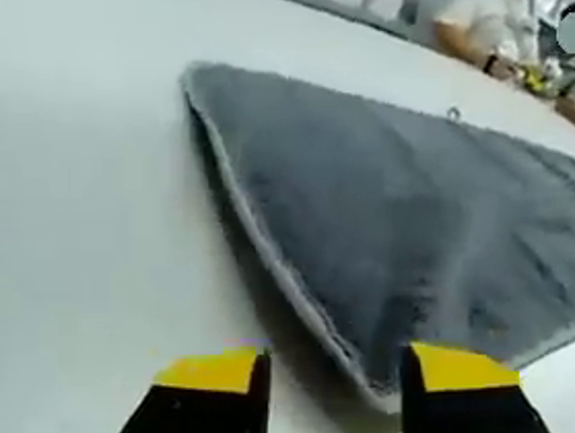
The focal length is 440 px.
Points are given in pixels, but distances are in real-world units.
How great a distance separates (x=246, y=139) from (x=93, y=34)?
224mm

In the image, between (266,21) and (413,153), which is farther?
(266,21)

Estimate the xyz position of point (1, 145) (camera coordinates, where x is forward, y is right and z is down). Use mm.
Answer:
(189, -149, -31)

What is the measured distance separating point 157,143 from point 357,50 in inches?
23.45

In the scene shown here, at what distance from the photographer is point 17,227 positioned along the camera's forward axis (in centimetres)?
15.4

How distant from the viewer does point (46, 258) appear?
0.489 feet

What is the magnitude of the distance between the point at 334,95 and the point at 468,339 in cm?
30.0

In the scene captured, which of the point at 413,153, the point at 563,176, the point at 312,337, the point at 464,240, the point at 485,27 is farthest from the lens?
the point at 485,27

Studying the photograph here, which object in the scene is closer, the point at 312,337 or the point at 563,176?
the point at 312,337

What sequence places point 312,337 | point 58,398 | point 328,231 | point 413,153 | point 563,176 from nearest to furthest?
point 58,398
point 312,337
point 328,231
point 413,153
point 563,176

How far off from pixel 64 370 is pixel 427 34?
1.904 metres

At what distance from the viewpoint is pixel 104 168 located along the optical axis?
0.682 feet

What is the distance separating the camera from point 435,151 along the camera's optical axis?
15.10 inches

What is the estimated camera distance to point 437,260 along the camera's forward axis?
0.226m

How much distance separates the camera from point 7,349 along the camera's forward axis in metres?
0.113

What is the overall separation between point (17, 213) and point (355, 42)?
801mm

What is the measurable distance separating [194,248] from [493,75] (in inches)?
58.50

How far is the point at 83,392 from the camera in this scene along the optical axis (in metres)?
0.114

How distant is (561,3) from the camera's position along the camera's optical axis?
2.679m

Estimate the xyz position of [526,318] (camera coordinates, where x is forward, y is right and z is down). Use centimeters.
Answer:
(20.5, 12.5, 5.9)

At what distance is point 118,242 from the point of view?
17.2cm

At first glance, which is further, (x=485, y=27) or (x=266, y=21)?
(x=485, y=27)

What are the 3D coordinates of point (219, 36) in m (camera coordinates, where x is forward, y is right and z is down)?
(0.500, -0.087, -0.218)
